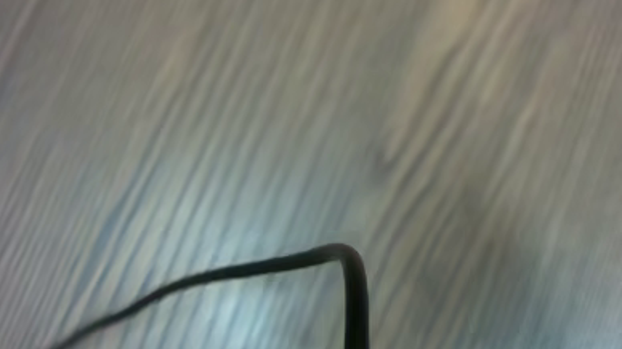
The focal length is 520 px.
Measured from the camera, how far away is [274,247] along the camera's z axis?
268 mm

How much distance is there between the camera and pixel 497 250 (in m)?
0.259

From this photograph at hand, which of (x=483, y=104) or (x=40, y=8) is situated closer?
(x=483, y=104)

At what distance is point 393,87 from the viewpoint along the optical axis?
0.277 meters

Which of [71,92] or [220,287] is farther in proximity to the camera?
[71,92]

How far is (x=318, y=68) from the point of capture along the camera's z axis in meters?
0.282

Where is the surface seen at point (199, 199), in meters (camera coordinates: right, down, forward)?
(-0.057, 0.013, 0.274)

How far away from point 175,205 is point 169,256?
2.6 centimetres

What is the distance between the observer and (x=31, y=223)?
278 mm

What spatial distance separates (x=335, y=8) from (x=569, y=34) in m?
0.128

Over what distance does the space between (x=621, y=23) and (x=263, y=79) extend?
0.647 ft

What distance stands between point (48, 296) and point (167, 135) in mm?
101

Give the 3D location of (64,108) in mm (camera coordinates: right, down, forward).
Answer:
(-128, -34, 287)

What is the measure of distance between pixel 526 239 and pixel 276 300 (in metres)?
0.133

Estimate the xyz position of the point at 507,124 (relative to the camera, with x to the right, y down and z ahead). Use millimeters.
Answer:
(105, -27, 270)

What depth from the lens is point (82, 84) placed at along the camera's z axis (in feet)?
0.947

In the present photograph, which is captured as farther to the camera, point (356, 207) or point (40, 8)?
point (40, 8)

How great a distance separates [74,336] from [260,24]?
18.7 cm

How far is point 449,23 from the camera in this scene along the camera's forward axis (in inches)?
11.07

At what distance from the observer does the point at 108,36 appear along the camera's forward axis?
0.292 metres

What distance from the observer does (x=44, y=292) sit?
272 millimetres
